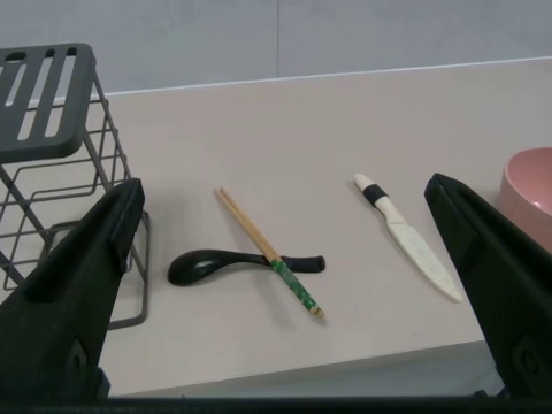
**what depth is pixel column 238, row 294 at
Answer in cm. Answer in a sentence.**
That's 37.5 cm.

**Let me know how far beyond pixel column 427, row 290 pixel column 208, row 114 sits along the viewing direction. Answer in cm. Answer in a sentence.**
Pixel column 208, row 114 sits 29.2 cm further back.

**What's the straight distance from pixel column 446, row 18 over to pixel column 248, row 113, in cm? Answer in a sentence.**
I'd say 45.4 cm.

**Compute the depth of pixel column 446, row 18 in camera coordinates. Answer in cm. Tell me briefly.**
Roughly 77.5 cm.

**what is distance between pixel column 469, row 22 and pixel column 208, row 114
Answer in cm. Answer in a sentence.**
I'd say 56.6 cm.

**What's the camera's distance to pixel column 469, row 22, in cm? Answer in a sentence.**
The depth is 78.8 cm.

**does the camera sit more than 200 cm from pixel column 408, row 71
Reply YES or NO.**
NO.

**Tell me how far it is between pixel column 238, row 294 and pixel column 427, row 290. Answer in cm. Tell me briefly.**
Approximately 18.8 cm.

